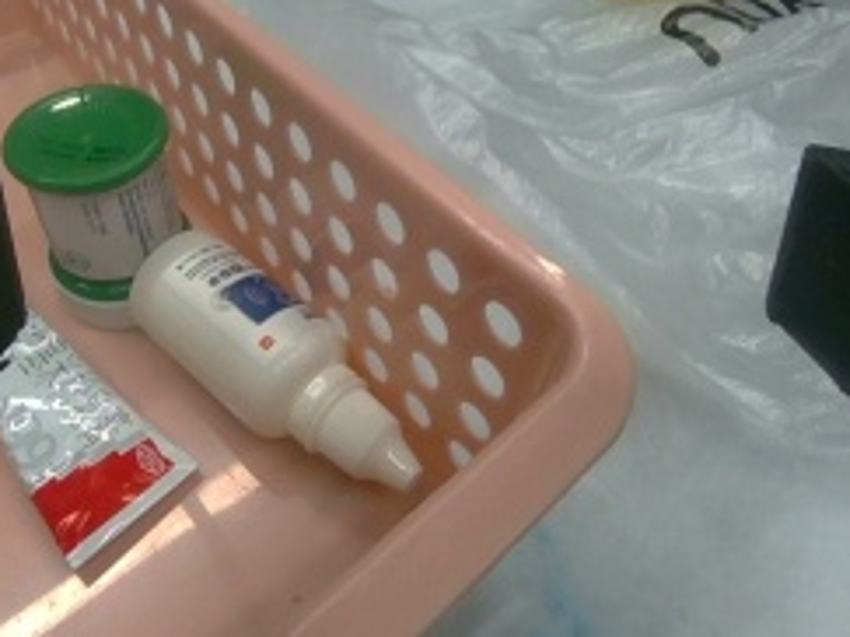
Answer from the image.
Hey, quick question: would the green-capped jar be narrow enough for the gripper if the fingers open to 3 in? Yes
Given that the pink perforated basket seen at (438,309) won't move, must the green-capped jar go left or right to reach it? Right
Imagine someone sliding the small white dropper bottle over to the green-capped jar. Right or left, in the image? Left
